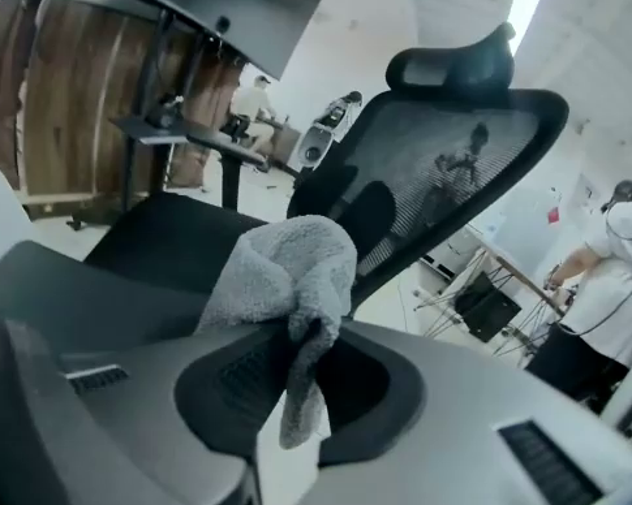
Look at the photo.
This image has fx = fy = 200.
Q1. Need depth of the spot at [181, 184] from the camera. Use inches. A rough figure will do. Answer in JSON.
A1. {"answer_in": 38}

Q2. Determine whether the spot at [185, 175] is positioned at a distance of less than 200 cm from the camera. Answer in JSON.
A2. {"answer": true}

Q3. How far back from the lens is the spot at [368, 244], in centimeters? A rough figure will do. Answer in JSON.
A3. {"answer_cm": 33}

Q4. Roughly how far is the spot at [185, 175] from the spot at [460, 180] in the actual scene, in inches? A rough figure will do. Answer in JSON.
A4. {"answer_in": 50}

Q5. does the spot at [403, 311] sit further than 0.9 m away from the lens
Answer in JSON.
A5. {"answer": true}

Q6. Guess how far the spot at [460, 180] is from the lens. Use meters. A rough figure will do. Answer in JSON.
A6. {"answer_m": 0.24}

